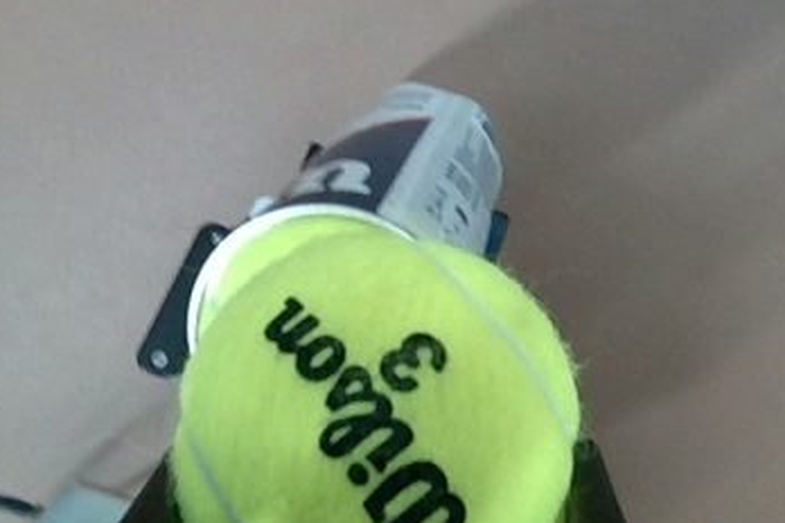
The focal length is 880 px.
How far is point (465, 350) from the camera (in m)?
0.133
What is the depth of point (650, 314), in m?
0.435
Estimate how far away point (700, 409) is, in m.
0.444
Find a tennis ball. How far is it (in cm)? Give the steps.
Position in the image: (382, 415)
Edge pixels: (180, 417), (570, 479)
Span in the image = sqrt((570 - 180)^2 + (479 - 417)^2) = 395 px
True span: about 6.1 cm
Distance from the camera = focal length * true span / span in the image = 880 * 6.1 / 395 = 13.6 cm
